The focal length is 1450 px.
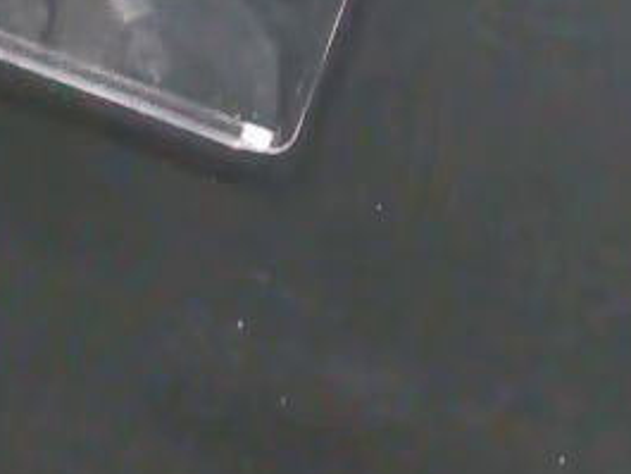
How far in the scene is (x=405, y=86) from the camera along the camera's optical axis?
0.348m

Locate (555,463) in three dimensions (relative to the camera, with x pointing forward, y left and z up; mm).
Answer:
(344, -57, -53)

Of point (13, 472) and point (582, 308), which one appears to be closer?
point (13, 472)

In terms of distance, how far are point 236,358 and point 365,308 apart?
0.032m

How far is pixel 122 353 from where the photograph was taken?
1.092 ft

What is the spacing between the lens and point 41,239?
333mm

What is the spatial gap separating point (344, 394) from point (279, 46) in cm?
8.3

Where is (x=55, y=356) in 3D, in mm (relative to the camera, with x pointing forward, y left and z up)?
(331, 59, -27)

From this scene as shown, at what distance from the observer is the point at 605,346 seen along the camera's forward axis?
349 mm

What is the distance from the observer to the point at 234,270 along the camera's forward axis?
33.8 centimetres

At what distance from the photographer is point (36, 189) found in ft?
1.095

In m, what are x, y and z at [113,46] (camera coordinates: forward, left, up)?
(0.338, 0.047, 0.045)

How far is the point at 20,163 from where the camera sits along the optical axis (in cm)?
33.4

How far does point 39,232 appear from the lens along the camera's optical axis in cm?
33.3

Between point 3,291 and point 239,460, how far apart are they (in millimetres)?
66

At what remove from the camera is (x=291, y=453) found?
33.6cm

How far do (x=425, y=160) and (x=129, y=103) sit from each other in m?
0.071

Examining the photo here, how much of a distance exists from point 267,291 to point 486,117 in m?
0.068

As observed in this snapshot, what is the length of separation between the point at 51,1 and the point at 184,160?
0.048 m
